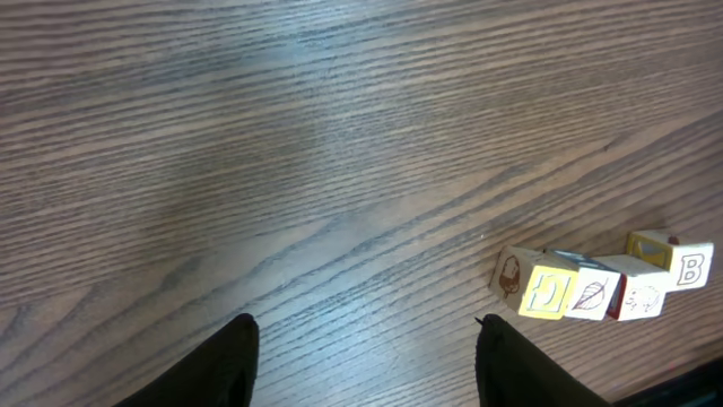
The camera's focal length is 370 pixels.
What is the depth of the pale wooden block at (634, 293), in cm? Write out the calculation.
Physical size ≈ 3.8 cm
Edge pixels: (630, 255), (637, 318)
Size in the image = √((637 - 630)² + (318 - 255)²) = 63 px
Distance = focal length · physical size / size in the image = 370 · 3.8 / 63 = 22.3 cm
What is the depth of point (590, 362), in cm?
26.2
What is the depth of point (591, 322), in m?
0.253
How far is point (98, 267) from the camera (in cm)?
17.5
